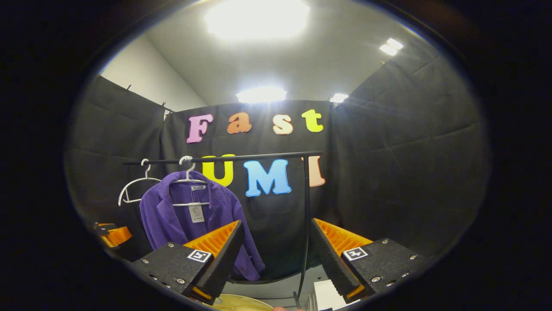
(1) How far from the camera would you say the surface at (x=345, y=157) is? Use a full sentence.
Solution: The camera sees the surface at (x=345, y=157) at a depth of 116.7 centimetres.
(2) What's the range from the camera to the surface at (x=228, y=142)? Use a full sentence.
Solution: The depth at the surface at (x=228, y=142) is 119.3 centimetres.
(3) which is nearer, the surface at (x=318, y=203) or the surface at (x=195, y=86)
Use a full sentence.
Solution: Of the surface at (x=318, y=203) and the surface at (x=195, y=86), the shallower in depth is the surface at (x=318, y=203).
(4) Tell me how far into the scene the surface at (x=227, y=59) sits, measured from the camera. Use a full sentence.
Solution: The surface at (x=227, y=59) appears at a camera distance of 159.3 centimetres.
(5) does the camera sit more than 3 centimetres from the surface at (x=192, y=243)
Solution: Yes.
(6) In this picture, how far from the camera is the surface at (x=335, y=86)? Use a full sentence.
Solution: Along the camera's viewing axis, the surface at (x=335, y=86) is 268.0 centimetres out.
